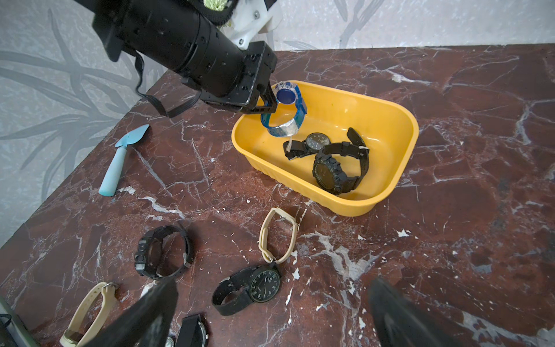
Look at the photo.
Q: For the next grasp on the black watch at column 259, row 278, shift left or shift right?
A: left
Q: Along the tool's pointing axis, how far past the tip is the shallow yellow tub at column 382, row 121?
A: about 23 centimeters
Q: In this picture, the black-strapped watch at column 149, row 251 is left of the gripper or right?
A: left
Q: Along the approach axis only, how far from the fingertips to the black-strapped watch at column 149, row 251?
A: about 14 centimeters
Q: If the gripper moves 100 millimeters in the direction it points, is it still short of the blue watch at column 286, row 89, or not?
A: yes
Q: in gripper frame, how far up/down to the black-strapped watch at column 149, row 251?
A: 12 centimeters down
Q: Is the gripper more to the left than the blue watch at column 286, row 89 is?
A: yes
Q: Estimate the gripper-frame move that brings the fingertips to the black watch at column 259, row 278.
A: 2 centimeters left, then 12 centimeters down, then 9 centimeters forward
